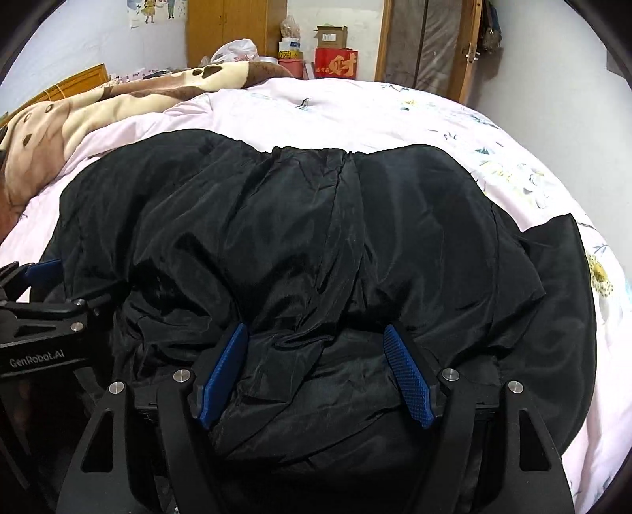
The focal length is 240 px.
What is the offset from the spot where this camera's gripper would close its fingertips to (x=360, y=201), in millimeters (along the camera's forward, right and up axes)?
(8, 26, 74)

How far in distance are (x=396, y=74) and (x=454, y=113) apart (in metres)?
2.208

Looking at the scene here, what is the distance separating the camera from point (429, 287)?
11.1cm

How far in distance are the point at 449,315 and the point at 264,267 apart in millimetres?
92

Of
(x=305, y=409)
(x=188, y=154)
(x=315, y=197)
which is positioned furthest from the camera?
(x=188, y=154)

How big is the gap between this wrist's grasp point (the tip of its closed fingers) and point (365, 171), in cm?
11.2

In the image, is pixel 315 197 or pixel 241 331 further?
pixel 315 197

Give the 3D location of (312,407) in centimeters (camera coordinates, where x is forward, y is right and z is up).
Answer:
(8.3, -0.1, -5.5)

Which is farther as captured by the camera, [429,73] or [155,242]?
[429,73]

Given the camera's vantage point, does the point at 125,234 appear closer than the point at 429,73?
Yes

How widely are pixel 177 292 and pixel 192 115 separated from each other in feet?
1.673

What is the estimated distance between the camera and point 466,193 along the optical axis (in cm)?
12.4

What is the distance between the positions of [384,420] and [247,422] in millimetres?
52

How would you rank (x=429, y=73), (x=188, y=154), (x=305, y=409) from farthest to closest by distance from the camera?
(x=429, y=73)
(x=188, y=154)
(x=305, y=409)

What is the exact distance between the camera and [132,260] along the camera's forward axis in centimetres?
11.7

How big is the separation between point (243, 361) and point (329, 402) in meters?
0.041

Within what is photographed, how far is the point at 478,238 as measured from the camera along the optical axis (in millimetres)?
111

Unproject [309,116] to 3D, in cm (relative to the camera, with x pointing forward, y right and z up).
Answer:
(38.0, -0.9, 27.1)

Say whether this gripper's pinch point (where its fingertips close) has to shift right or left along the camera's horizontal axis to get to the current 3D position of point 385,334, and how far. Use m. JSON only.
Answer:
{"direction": "right", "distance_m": 0.032}

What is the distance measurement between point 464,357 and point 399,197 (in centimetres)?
9.7

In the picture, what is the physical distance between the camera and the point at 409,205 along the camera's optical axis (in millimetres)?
132

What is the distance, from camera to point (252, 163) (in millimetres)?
150

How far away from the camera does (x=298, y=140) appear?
0.306 meters

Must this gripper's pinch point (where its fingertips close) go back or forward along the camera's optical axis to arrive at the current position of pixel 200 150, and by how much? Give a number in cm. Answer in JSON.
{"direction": "forward", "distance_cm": 3.1}

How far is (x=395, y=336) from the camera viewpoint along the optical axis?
0.315 ft

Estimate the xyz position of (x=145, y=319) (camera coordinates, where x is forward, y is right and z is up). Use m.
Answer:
(0.104, -0.089, -0.028)

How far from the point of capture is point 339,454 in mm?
71
